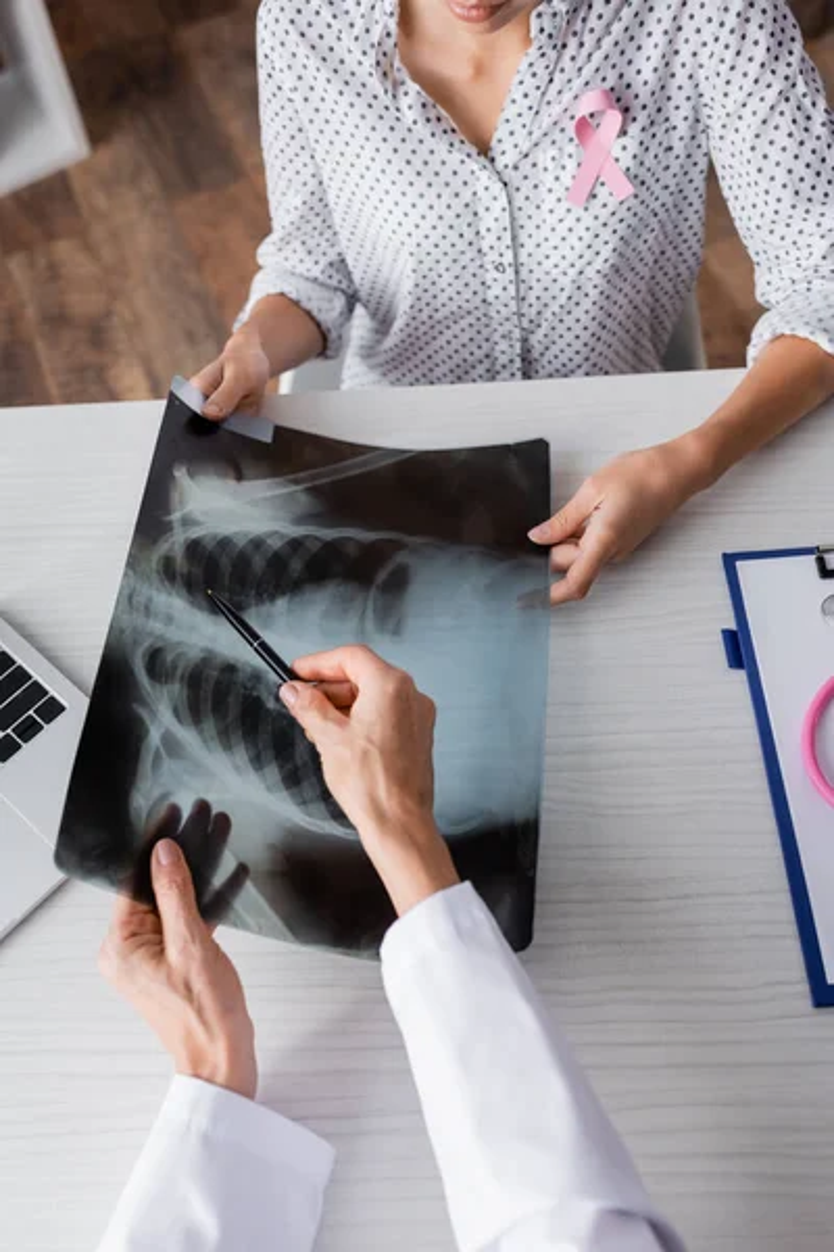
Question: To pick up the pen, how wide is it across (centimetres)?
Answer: 1.0 cm

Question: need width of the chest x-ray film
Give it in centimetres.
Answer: 35.2 cm

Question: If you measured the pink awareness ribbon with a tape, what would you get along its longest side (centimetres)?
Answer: 8.8 cm

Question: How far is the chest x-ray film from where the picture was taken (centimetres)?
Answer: 119.3 cm

